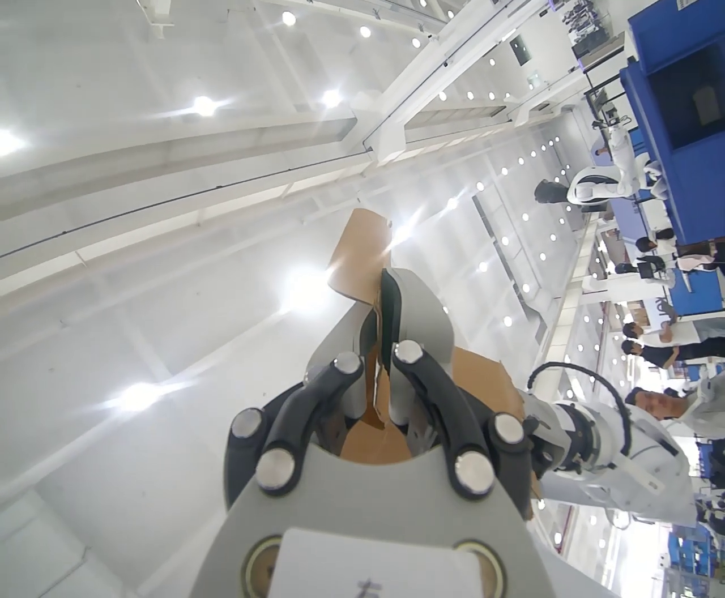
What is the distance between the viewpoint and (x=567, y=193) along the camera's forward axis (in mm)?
1769

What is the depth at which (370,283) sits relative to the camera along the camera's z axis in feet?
0.387

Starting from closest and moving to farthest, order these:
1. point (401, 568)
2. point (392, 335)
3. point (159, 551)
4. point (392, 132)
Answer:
point (401, 568) → point (392, 335) → point (159, 551) → point (392, 132)

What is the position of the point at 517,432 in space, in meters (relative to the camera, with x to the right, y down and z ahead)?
(0.036, 0.038, 0.067)

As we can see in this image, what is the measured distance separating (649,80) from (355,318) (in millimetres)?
1210

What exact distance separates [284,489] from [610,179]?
2.094 metres

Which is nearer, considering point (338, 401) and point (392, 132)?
point (338, 401)

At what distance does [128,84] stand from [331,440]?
460.8 cm

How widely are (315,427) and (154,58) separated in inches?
192.04

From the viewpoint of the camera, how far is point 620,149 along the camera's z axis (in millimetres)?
1410

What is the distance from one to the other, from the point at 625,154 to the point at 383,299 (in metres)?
1.974

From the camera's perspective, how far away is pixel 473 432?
64 millimetres

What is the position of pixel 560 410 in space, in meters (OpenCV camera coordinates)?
(0.184, 0.130, 0.266)

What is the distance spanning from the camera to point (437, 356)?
9.3 cm

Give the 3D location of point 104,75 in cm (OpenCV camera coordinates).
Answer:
(-313.1, -234.3, 266.4)

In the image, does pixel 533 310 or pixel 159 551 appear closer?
pixel 159 551

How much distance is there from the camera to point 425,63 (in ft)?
13.738

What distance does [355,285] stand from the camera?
0.117m

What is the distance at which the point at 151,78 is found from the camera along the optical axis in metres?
2.936

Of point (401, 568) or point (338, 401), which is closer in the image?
point (401, 568)

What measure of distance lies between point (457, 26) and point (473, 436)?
575.1cm

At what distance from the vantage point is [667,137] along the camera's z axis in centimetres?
76.6

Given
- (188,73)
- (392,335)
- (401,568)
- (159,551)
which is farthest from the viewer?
(188,73)
